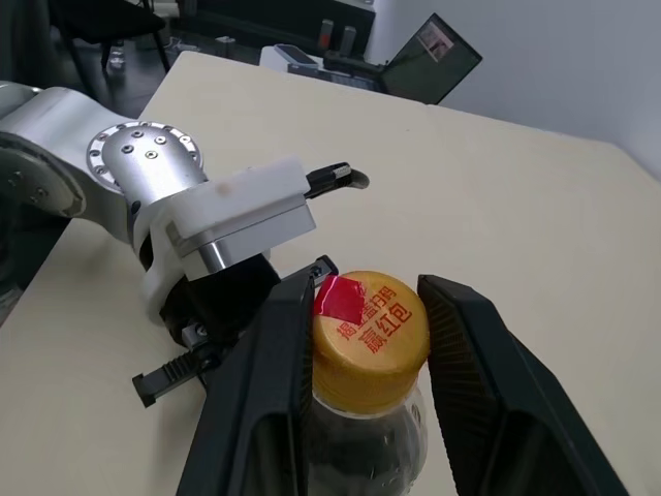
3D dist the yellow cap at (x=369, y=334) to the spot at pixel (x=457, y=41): 93.1 centimetres
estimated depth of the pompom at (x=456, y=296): can't see any pompom
